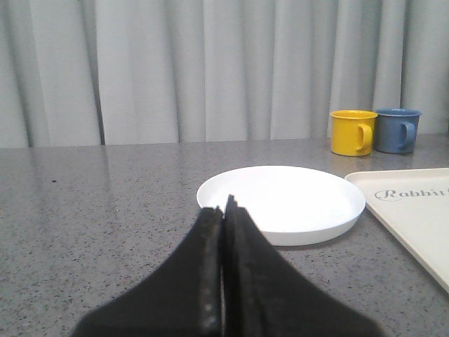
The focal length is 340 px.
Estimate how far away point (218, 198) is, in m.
0.417
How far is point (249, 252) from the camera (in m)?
0.086
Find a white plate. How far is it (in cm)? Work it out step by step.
Position in the image: (299, 206)
Edges: (199, 205), (364, 205)
Span in the image = 364 - 199 = 165 px
Actual span ~ 17.5 cm
Distance = focal length * actual span / span in the image = 340 * 17.5 / 165 = 36.1 cm
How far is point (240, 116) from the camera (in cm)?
70.2
